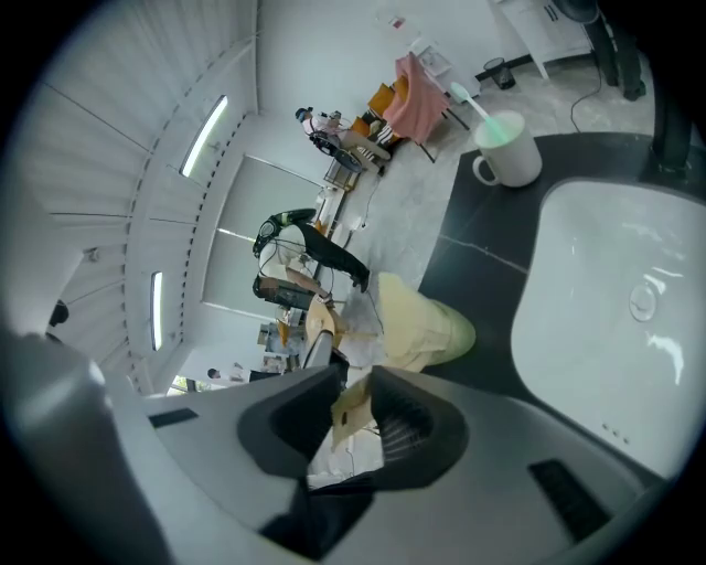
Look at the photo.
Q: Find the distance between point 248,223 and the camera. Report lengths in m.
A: approx. 3.06m
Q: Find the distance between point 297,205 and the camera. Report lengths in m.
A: approx. 3.41m
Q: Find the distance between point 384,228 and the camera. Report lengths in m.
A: approx. 1.88m
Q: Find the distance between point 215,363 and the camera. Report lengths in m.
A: approx. 3.23m
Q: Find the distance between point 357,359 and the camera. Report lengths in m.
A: approx. 1.68m
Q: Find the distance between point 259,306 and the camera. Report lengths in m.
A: approx. 3.62m
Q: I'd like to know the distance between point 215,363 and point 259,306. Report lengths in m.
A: approx. 2.00m
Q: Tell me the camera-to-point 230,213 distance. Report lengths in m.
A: approx. 2.81m
